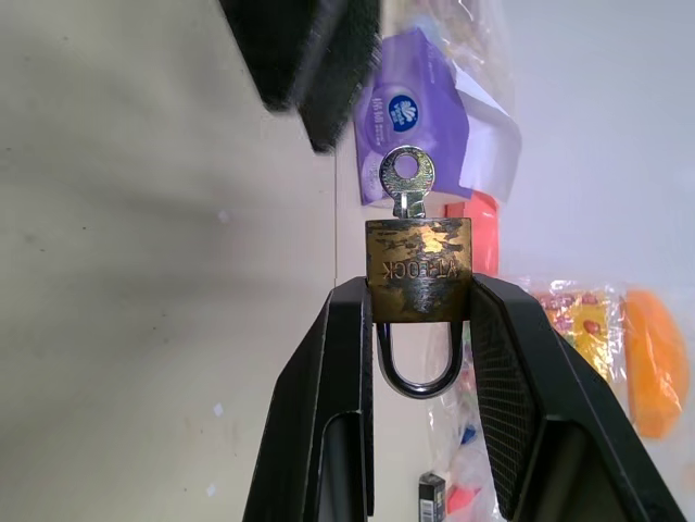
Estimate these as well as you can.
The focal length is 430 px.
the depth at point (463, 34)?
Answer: 42.0 cm
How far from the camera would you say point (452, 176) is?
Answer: 30.2 cm
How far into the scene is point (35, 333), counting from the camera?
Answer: 13.5 cm
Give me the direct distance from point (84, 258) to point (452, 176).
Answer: 23.5 cm
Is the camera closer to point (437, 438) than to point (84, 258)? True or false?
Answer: False
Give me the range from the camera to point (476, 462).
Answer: 42.4 cm
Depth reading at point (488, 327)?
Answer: 8.1 cm
